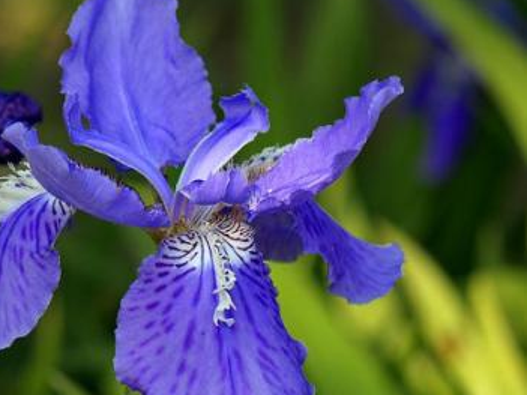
### Estimate the distance between the camera and the purple iris petal seen at x=83, y=183.
[A] 404mm [B] 682mm
[A] 404mm

